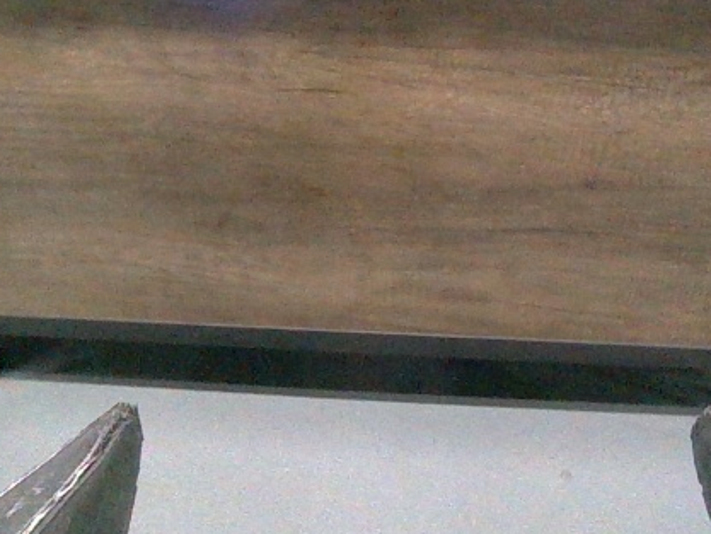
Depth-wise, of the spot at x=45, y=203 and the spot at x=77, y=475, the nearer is the spot at x=77, y=475.
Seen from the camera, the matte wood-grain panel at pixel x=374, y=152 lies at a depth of 66 cm.
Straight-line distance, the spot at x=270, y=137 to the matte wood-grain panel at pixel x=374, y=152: 10 cm.
